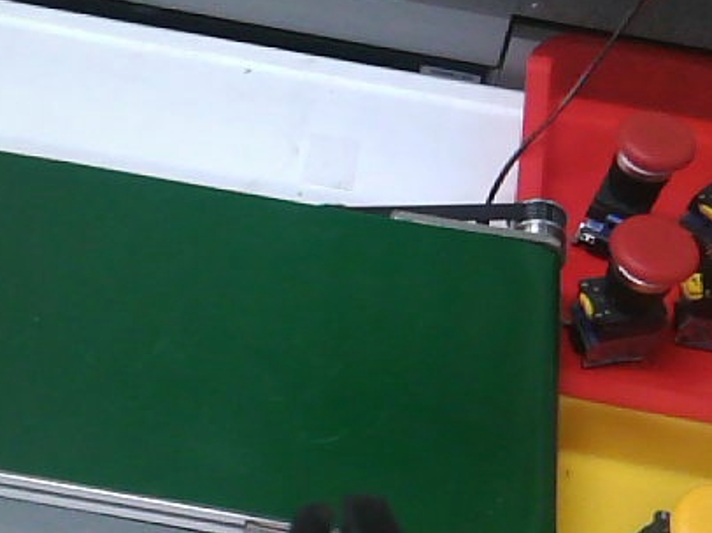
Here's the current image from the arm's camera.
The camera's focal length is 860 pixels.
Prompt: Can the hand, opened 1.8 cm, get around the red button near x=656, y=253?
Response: no

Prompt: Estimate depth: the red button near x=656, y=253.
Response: ~37.0 cm

